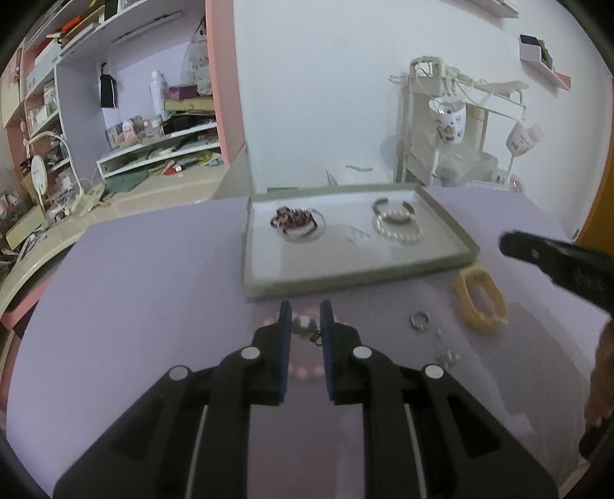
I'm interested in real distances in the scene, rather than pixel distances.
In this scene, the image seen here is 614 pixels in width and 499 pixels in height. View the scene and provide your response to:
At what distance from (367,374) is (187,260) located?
28.8 cm

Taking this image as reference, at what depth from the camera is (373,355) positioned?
7.7 centimetres

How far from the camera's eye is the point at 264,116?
0.718 meters

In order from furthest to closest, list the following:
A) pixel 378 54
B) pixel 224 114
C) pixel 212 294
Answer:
pixel 378 54 > pixel 224 114 > pixel 212 294

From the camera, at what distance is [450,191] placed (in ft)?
1.391

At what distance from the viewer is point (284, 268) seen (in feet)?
0.900

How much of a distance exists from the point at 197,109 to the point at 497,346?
2.662 ft

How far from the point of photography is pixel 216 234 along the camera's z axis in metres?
0.332

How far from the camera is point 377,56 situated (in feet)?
1.879

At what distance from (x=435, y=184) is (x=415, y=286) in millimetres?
508

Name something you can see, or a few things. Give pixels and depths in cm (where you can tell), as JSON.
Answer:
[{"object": "lilac bench", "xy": [134, 269], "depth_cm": 28.0}, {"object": "small ring", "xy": [418, 320]}, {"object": "dark beaded bangle", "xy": [294, 222]}, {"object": "shallow grey tray", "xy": [452, 265], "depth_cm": 25.3}, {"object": "pearl earring", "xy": [302, 324], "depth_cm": 12.1}, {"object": "yellow watch band", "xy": [479, 303]}]

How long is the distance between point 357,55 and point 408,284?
2.520 ft

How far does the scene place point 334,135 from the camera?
77.8 centimetres

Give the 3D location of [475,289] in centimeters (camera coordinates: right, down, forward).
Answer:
(20.9, 4.8, 23.3)

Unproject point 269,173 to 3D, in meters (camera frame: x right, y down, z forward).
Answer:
(-0.138, -0.295, 0.863)

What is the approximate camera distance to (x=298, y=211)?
360 millimetres

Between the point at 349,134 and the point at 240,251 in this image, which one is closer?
the point at 240,251

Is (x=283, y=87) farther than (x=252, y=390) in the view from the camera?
Yes
